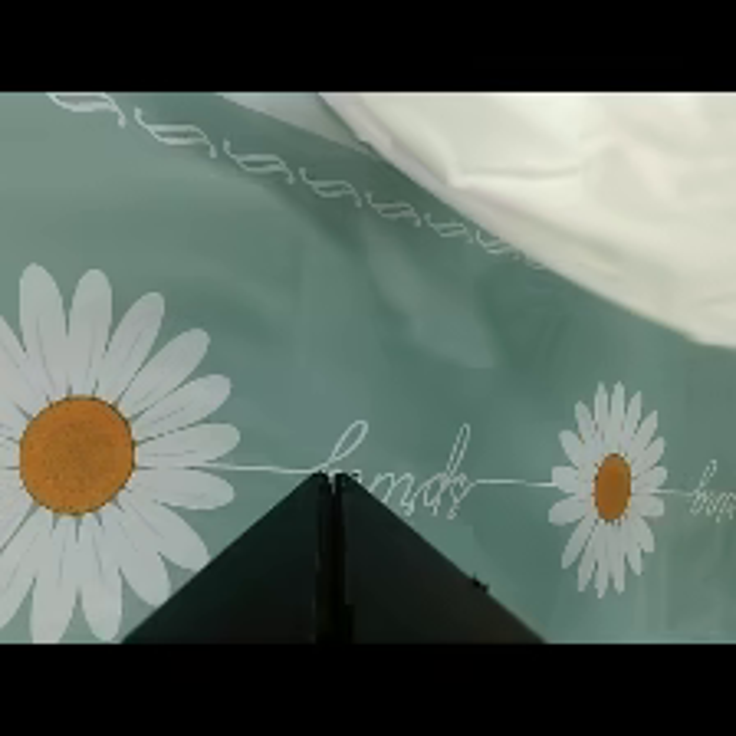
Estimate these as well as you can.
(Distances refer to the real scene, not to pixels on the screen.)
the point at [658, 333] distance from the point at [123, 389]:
13 inches.
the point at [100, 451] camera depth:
10 inches.
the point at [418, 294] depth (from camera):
14 inches.
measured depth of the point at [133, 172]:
10 inches.
